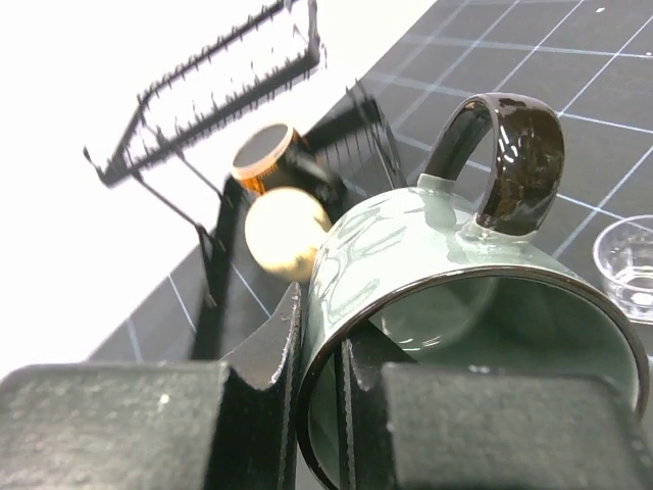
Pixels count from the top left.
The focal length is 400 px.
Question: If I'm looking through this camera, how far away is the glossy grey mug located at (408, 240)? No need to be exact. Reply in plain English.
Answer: Along the camera's viewing axis, the glossy grey mug located at (408, 240) is 0.10 m out.

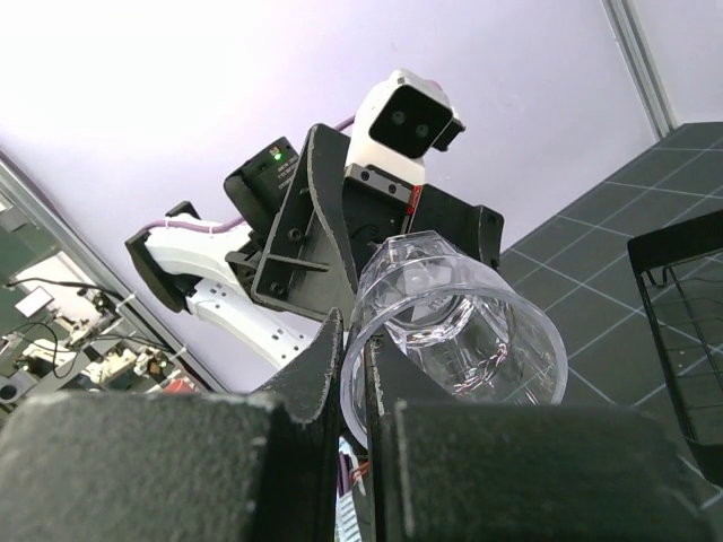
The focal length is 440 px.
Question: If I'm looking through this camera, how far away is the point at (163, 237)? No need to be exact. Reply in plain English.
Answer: Along the camera's viewing axis, the point at (163, 237) is 0.50 m out.

